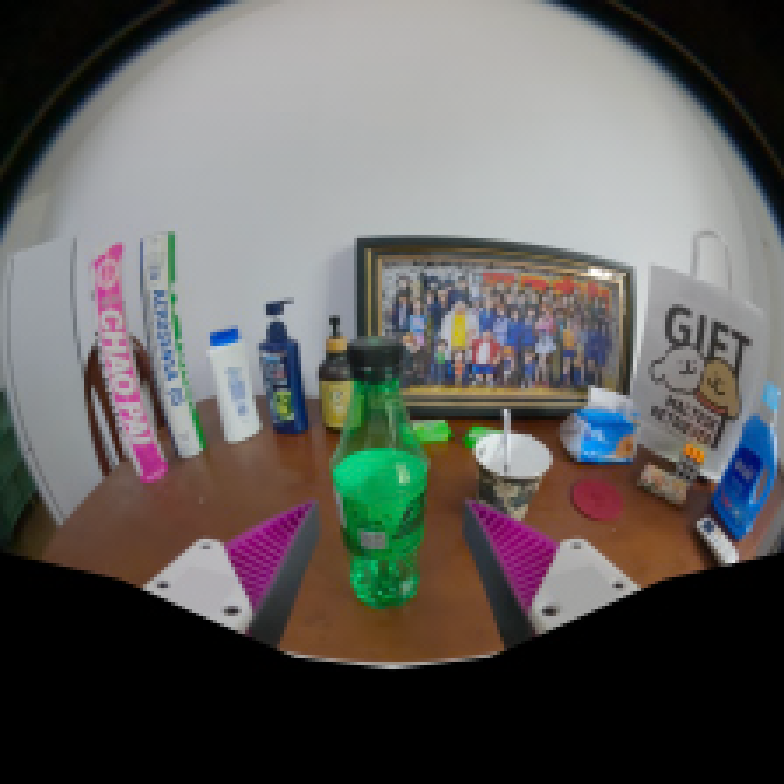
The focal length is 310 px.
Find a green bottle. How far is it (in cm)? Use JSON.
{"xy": [379, 467], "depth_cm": 17.7}
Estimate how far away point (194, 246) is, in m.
0.59
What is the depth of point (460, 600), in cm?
24.6
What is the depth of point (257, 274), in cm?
61.7
